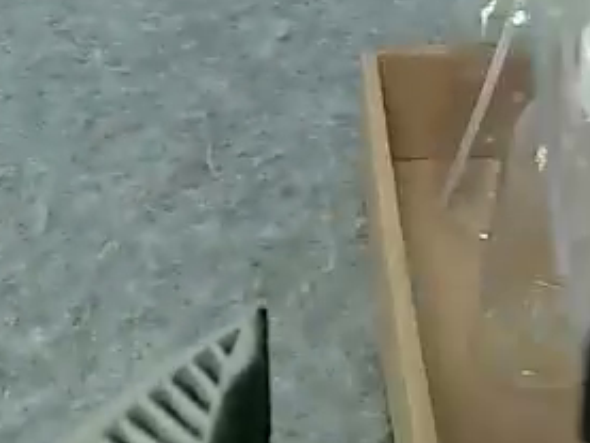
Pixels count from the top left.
**Question:** How much distance separates the camera from the spot at pixel (275, 320)?
**Answer:** 27.7 centimetres

**Question:** How much distance separates the camera from the spot at pixel (150, 265)?
**Answer:** 29.3 centimetres

**Question:** How much distance separates the camera from the spot at pixel (47, 207)?
**Answer:** 31.1 centimetres

**Question:** How much distance separates the camera from the spot at pixel (437, 324)?
**Answer:** 27.5 centimetres

**Question:** How much distance separates the camera from the spot at pixel (388, 437)?
**Answer:** 25.3 centimetres

**Question:** How much distance separates the camera from the spot at pixel (258, 205)?
**Answer:** 30.5 centimetres

